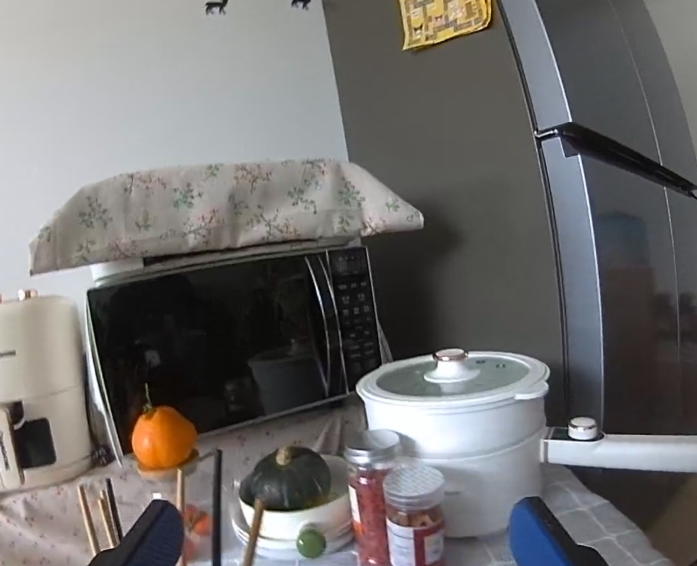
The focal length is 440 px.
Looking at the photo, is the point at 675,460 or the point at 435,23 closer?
the point at 675,460

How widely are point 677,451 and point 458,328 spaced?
49.6 centimetres

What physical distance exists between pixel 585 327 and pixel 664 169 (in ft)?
1.771

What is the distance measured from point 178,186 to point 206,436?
359 mm

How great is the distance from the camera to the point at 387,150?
3.078ft

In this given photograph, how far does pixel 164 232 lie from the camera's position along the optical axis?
0.548m

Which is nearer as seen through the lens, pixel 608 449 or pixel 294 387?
pixel 608 449

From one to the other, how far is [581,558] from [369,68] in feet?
3.440

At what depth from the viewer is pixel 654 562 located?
0.956 feet

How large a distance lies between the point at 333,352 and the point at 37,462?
0.499m

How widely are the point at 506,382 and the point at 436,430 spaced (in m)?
0.104

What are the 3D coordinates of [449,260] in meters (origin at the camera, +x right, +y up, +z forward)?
(0.190, 0.046, 0.819)

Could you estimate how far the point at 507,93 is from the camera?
646 mm

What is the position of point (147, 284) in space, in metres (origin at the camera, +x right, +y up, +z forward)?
(-0.272, 0.009, 0.553)

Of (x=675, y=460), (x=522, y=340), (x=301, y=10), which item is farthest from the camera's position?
(x=301, y=10)

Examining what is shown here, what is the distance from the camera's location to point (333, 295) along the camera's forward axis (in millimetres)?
683

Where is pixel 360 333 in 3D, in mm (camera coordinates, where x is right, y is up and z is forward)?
(19, -82, 708)

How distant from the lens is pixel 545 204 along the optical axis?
620 mm

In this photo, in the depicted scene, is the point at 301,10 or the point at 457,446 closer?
the point at 457,446

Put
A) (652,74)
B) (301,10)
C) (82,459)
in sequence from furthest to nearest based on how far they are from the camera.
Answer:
1. (301,10)
2. (652,74)
3. (82,459)

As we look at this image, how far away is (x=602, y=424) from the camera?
0.552 meters

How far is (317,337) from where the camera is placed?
67.8cm

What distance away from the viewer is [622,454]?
0.380m
